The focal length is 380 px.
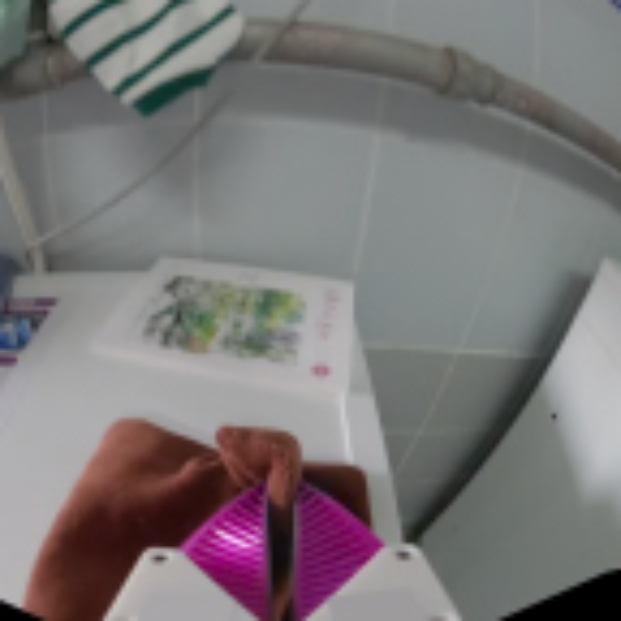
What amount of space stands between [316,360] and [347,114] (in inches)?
10.40

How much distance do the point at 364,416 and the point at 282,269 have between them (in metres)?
0.244

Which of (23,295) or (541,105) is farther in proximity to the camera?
(23,295)

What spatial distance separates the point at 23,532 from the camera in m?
0.160

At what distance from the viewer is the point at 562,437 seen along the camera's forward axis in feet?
1.407

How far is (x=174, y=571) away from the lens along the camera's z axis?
7.8cm

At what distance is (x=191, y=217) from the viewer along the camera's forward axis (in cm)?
42.8

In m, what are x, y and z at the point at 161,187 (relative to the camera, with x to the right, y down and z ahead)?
(-0.170, -0.148, 0.403)

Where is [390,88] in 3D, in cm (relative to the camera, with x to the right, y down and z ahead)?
(9.3, -24.4, 35.6)

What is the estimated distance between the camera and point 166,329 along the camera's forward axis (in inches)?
13.28

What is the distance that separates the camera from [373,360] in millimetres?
576

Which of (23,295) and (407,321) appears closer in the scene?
(23,295)

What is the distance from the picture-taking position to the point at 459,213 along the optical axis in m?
0.446

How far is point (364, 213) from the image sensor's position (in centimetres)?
44.1

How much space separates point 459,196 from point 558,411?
0.339m

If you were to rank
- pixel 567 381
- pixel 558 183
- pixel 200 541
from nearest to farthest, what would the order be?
pixel 200 541 < pixel 558 183 < pixel 567 381

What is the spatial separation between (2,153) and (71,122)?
0.110m

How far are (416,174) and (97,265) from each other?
421mm

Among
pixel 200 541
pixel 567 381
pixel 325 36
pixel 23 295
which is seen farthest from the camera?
pixel 567 381

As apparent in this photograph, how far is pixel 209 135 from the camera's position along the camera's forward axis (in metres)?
0.376

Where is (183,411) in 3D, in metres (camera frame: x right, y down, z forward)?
(-0.098, 0.078, 0.274)

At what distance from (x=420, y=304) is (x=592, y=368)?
10.76 inches

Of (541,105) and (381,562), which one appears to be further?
(541,105)
